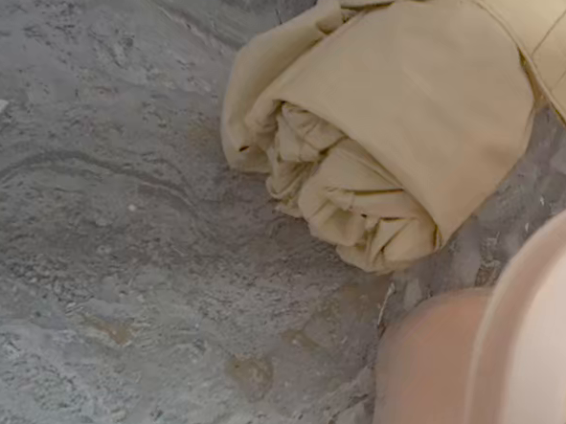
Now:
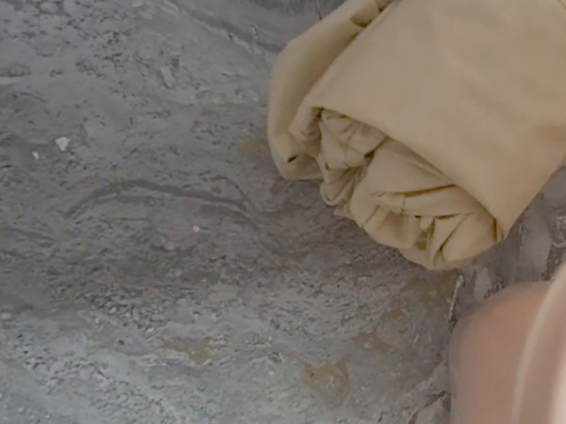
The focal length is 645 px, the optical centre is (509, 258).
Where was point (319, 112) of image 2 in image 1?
[279, 104]
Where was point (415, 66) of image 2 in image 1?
[376, 75]
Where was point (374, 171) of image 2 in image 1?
[327, 168]
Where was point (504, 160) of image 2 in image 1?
[450, 173]
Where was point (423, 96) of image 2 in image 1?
[382, 103]
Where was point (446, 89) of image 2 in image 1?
[403, 100]
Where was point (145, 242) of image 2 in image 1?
[75, 215]
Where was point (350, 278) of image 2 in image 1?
[283, 273]
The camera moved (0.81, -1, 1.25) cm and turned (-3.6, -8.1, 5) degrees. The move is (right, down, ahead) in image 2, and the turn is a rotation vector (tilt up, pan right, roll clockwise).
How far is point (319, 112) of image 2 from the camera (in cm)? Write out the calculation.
In image 1: (279, 104)
Lens distortion: small, but non-square pixels can throw off triangulation
Depth: about 16.5 cm
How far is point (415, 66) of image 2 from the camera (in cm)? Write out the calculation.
In image 1: (376, 75)
Lens distortion: small, but non-square pixels can throw off triangulation
Depth: about 16.3 cm
